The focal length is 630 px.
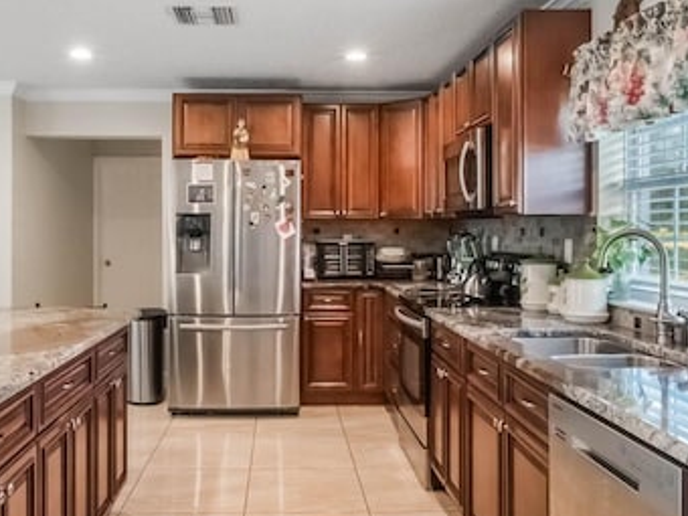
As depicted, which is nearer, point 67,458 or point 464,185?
point 67,458

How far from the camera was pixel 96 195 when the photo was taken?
6.14 m

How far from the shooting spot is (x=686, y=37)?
6.75 ft

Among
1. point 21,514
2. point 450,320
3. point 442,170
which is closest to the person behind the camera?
point 21,514

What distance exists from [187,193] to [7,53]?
145 centimetres

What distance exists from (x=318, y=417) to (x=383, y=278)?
1.22 metres

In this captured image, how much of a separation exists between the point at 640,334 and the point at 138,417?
10.6 ft

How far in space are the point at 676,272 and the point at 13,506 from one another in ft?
7.99

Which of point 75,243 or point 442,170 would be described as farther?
point 75,243

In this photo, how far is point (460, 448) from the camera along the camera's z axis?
2746 mm

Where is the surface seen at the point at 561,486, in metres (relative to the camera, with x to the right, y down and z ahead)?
(0.56, 0.59, 1.74)

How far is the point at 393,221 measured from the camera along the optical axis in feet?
17.2

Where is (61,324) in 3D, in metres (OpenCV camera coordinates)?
(-1.17, 0.27, 2.50)

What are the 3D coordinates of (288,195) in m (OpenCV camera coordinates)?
(-0.40, -0.44, 4.32)

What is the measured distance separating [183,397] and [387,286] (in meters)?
1.64

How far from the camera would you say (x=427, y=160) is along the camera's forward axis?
4698mm

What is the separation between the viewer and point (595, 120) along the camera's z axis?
2554mm

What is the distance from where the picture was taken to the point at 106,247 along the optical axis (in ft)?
20.2

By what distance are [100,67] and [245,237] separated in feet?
5.10

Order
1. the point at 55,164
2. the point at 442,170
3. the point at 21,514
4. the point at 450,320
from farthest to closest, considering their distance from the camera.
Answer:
the point at 55,164 > the point at 442,170 > the point at 450,320 > the point at 21,514

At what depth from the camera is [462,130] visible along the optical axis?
3772mm

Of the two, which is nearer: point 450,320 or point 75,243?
point 450,320

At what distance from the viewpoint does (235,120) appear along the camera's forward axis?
444 cm
